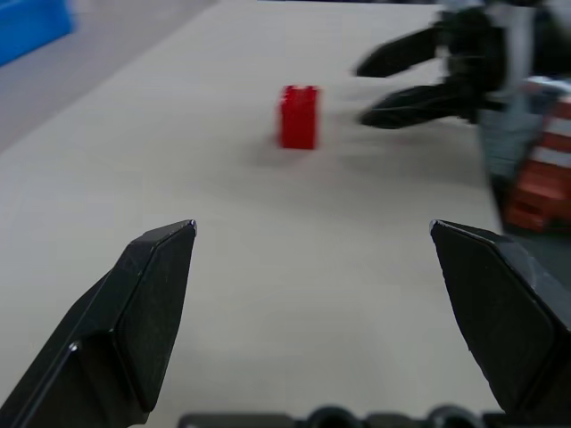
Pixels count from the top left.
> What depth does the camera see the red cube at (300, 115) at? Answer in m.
0.259 m
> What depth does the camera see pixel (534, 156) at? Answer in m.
1.047 m
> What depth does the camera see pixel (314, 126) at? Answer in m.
0.263 m
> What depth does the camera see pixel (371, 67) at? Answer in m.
0.314 m
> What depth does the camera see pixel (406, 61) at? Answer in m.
0.304 m
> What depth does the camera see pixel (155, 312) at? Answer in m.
0.072 m
